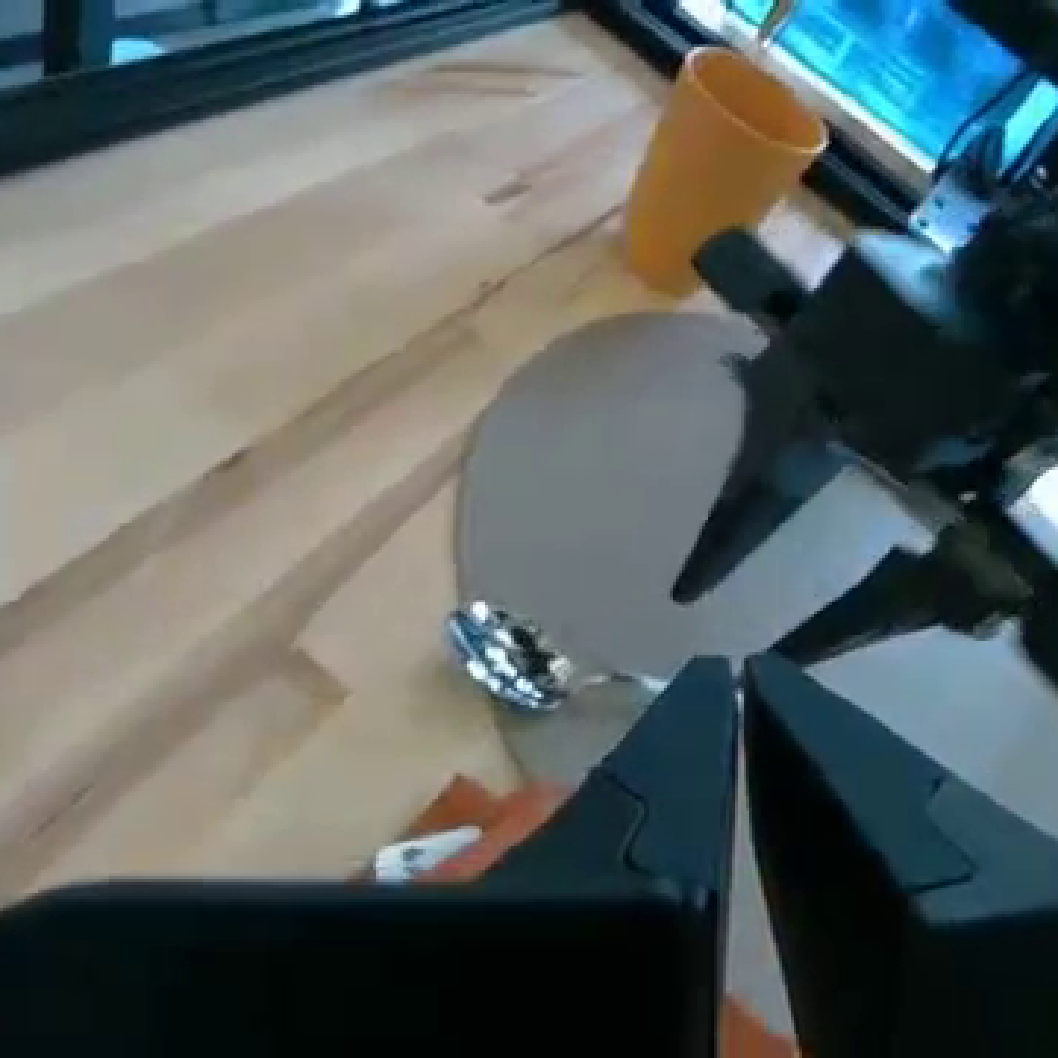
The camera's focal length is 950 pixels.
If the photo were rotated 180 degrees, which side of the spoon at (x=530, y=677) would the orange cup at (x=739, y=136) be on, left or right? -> left
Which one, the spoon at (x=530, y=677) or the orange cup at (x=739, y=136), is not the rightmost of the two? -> the spoon
